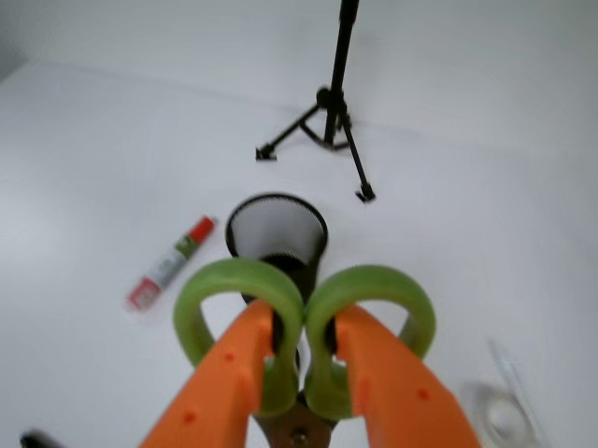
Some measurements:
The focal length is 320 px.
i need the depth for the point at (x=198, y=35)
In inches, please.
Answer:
19.2
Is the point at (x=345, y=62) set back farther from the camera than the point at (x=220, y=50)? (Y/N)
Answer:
N
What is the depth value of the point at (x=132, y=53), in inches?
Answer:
21.0
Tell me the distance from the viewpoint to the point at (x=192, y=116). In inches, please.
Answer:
20.5
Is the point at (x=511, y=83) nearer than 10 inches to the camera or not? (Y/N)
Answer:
N
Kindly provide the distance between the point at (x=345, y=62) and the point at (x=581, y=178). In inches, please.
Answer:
17.0
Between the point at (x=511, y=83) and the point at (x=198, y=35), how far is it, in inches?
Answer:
18.4
